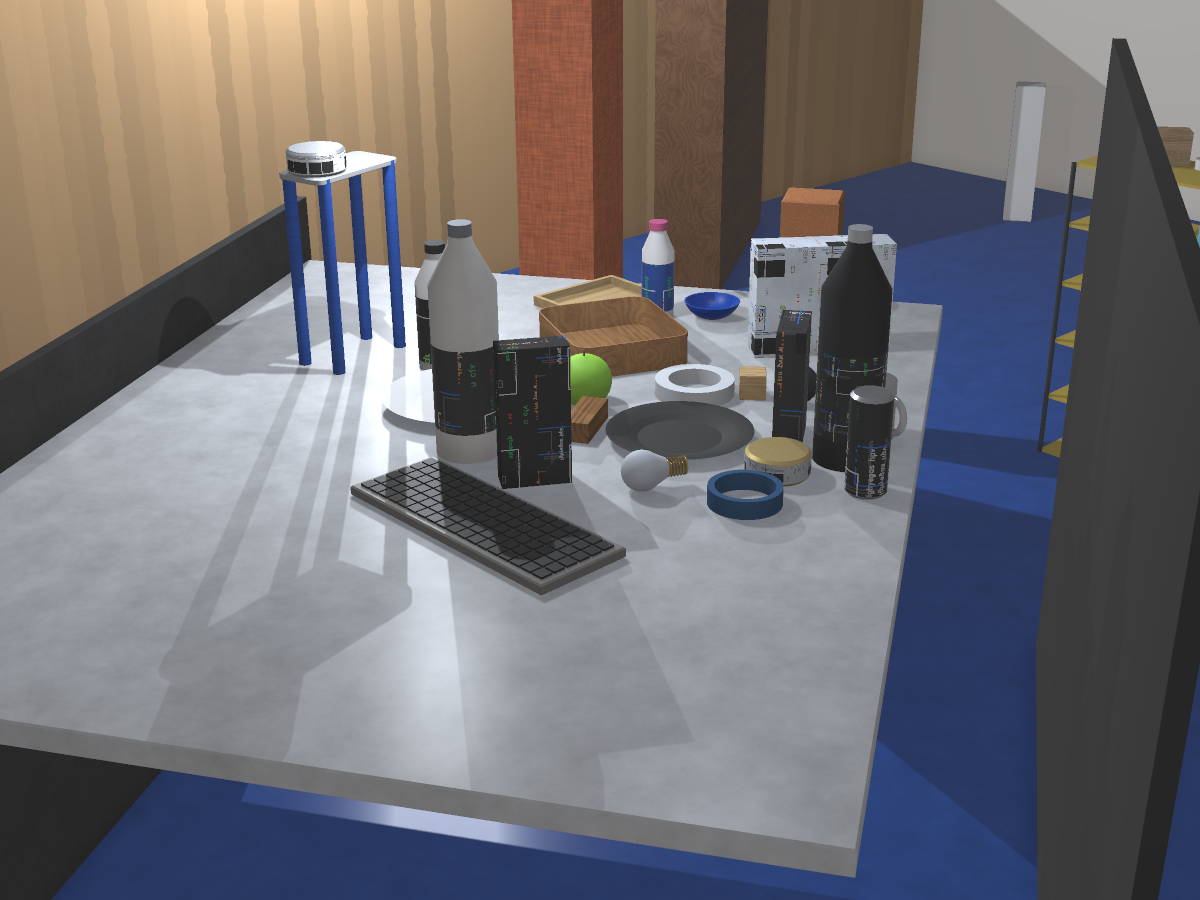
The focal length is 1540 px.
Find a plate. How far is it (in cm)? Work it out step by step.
Pixel: (680, 429)
Edges: (608, 421), (752, 437)
Span in pixels = √((752 − 608)² + (437 − 421)²) = 145 px
Real span ≈ 19.8 cm
Depth = focal length × real span ÷ span in pixels = 1540 × 19.8 ÷ 145 = 210.3 cm
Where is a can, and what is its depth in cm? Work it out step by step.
Pixel: (780, 459)
Edges: (745, 459), (810, 464)
Span in pixels = √((810 − 745)² + (464 − 459)²) = 65 px
Real span ≈ 8.1 cm
Depth = focal length × real span ÷ span in pixels = 1540 × 8.1 ÷ 65 = 191.9 cm
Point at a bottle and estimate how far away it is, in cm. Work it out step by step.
Pixel: (463, 349)
Edges: (458, 219), (471, 463)
Span in pixels = √((471 − 458)² + (463 − 219)²) = 244 px
Real span ≈ 31.8 cm
Depth = focal length × real span ÷ span in pixels = 1540 × 31.8 ÷ 244 = 200.7 cm
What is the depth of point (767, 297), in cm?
231.7
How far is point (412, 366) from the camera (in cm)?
233.4
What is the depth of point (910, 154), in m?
6.21
